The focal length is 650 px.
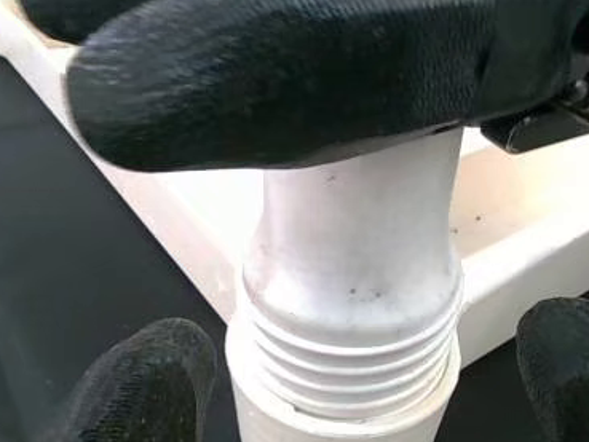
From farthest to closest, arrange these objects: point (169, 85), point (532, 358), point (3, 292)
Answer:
point (3, 292), point (532, 358), point (169, 85)

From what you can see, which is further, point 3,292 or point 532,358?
point 3,292

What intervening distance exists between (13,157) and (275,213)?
243 mm

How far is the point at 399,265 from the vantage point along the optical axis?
0.410 ft

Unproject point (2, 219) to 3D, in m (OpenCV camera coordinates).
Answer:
(-0.125, 0.000, 0.287)

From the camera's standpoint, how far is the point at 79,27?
0.102 metres

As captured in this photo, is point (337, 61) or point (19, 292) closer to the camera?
point (337, 61)

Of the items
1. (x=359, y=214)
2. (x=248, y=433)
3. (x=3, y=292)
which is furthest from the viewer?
(x=3, y=292)

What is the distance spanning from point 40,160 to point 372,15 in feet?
0.965

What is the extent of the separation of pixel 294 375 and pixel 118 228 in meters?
0.162

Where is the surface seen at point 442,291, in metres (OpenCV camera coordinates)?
(0.031, 0.015, 0.134)

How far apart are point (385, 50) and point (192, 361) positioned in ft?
0.169

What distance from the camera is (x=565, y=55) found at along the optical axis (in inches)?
3.20

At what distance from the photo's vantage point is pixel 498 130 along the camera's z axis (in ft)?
0.352

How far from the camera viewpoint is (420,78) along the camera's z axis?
0.221 feet

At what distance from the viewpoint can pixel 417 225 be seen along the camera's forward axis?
120 millimetres

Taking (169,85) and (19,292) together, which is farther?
(19,292)

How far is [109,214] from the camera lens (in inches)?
11.43

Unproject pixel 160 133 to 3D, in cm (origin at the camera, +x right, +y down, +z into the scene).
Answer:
(-1.2, -0.8, 6.2)

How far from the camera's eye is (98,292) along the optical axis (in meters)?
0.251

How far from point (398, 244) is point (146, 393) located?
61 mm

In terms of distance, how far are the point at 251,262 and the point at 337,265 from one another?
0.079 feet

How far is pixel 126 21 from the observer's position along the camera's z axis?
65 millimetres
